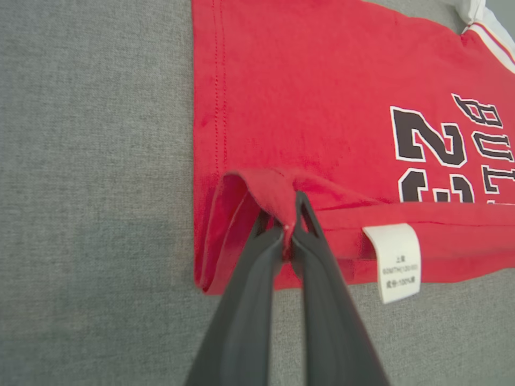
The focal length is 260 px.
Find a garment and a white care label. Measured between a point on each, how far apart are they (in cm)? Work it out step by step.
Garment: at (375, 111), depth ≈ 18.9 cm
White care label: at (392, 237), depth ≈ 10.9 cm
Offset across the image ≈ 7.9 cm
Depth offset = 18.9 - 10.9 = 8.0 cm
Straight-line distance = √(offset across the image² + depth offset²) = √(7.9² + 8.0²) = 11.2 cm
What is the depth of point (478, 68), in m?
0.252
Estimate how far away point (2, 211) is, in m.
0.108
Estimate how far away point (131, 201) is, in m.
0.126
